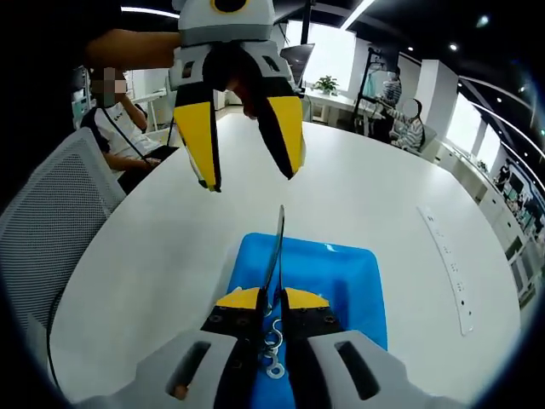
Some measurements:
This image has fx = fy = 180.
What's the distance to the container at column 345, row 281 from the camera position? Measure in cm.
16.9 centimeters
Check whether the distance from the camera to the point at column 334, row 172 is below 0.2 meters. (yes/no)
no
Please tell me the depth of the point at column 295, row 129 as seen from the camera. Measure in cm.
8.9 centimeters
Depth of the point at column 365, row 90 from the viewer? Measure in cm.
133.8 centimeters
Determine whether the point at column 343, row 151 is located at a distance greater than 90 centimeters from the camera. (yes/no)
no
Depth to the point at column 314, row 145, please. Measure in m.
0.464 meters
